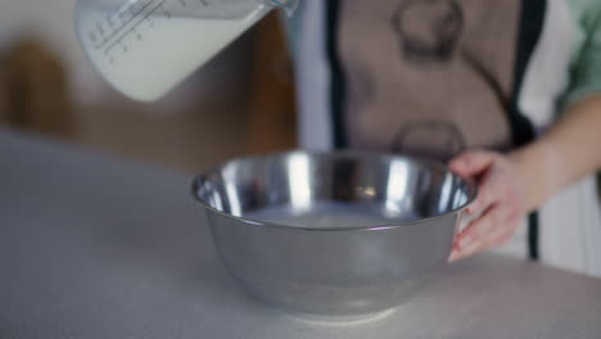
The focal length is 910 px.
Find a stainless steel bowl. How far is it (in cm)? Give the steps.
Position in the image: (333, 229)
Opposite edges: (209, 224), (456, 226)
Apparent span = sqrt((456 - 209)^2 + (226 - 224)^2) = 247 px
True span ≈ 21.4 cm
Depth = focal length * true span / apparent span = 910 * 21.4 / 247 = 78.8 cm
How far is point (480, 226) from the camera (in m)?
0.892
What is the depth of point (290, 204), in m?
0.989
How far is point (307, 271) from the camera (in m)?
0.758
